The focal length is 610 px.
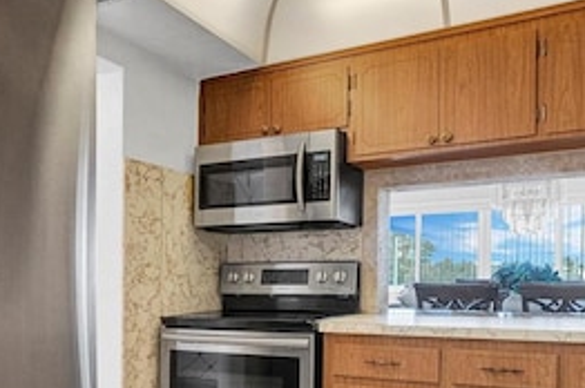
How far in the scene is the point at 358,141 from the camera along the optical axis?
2.99m

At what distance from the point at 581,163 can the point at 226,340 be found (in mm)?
1747

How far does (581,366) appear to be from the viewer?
2.16 meters

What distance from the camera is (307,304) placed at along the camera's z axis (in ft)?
10.4

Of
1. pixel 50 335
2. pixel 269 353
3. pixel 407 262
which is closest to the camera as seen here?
pixel 50 335

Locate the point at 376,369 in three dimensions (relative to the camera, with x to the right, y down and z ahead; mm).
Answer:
(332, 726, 2437)

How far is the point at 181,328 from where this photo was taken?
2766 mm

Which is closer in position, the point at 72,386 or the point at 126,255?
the point at 72,386

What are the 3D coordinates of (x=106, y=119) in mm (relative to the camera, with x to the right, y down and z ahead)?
(-888, -334, 2853)

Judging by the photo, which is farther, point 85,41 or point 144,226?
point 144,226

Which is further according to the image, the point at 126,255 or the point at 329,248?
the point at 329,248

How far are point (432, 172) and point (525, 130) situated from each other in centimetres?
54

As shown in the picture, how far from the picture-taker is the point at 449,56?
286 cm

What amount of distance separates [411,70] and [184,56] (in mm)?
1091

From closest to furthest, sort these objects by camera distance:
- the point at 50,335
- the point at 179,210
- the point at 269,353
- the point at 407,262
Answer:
the point at 50,335 < the point at 269,353 < the point at 179,210 < the point at 407,262

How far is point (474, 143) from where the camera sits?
9.08ft

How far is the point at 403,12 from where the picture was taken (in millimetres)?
2958

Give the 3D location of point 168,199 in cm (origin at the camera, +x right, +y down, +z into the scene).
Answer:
(-64, 4, 304)

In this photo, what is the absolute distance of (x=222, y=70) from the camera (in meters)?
3.28

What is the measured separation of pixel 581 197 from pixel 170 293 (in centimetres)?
609

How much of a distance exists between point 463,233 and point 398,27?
537 cm

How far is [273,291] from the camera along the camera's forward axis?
3.21 meters

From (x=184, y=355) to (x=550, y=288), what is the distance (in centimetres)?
284
